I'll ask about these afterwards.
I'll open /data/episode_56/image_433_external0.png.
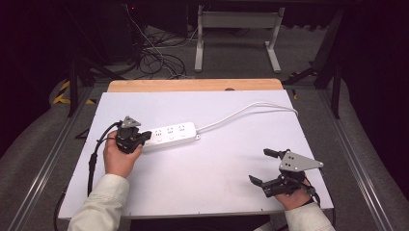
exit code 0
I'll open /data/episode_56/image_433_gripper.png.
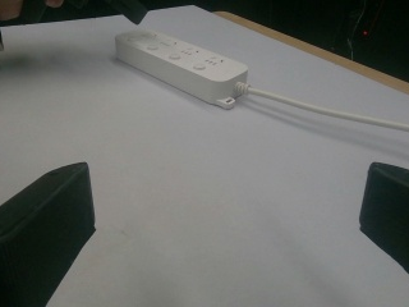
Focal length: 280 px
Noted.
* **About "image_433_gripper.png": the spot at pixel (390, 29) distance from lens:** 156 centimeters.
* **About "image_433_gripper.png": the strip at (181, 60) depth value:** 35 centimeters.
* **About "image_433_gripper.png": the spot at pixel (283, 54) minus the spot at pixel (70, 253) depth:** 40 centimeters.
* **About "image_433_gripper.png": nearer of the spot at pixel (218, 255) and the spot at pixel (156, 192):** The spot at pixel (218, 255).
